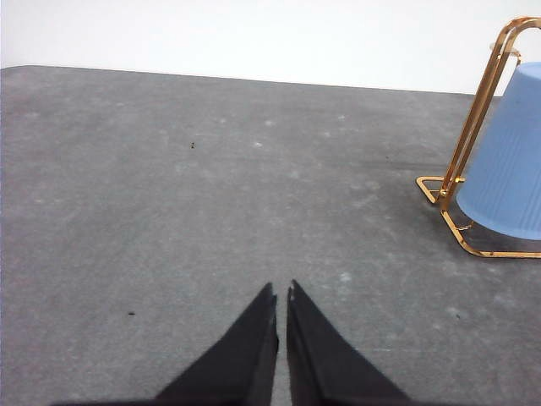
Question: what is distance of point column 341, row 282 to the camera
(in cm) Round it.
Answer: 28 cm

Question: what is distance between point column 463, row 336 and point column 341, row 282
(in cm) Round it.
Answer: 9 cm

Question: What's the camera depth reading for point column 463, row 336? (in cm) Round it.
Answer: 25 cm

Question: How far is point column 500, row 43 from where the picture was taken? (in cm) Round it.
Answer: 30 cm

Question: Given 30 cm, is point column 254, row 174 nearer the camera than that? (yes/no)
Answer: no

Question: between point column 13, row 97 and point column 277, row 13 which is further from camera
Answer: point column 277, row 13

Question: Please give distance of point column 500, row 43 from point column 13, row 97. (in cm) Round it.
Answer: 59 cm

